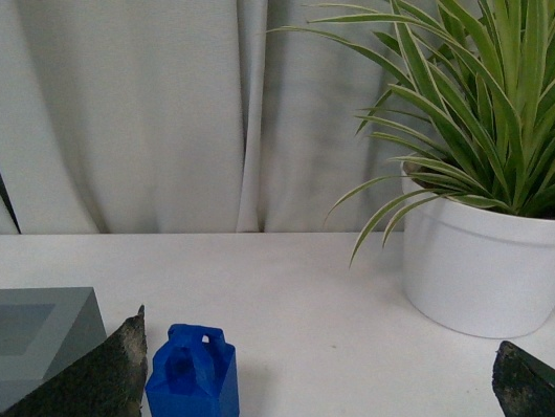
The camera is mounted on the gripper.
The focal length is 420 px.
### Looking down from my wrist, is the striped green plant at (508, 126) off to my left?
no

### Going 10 cm along the direction the fingers point: short of the striped green plant at (508, 126) still?
yes

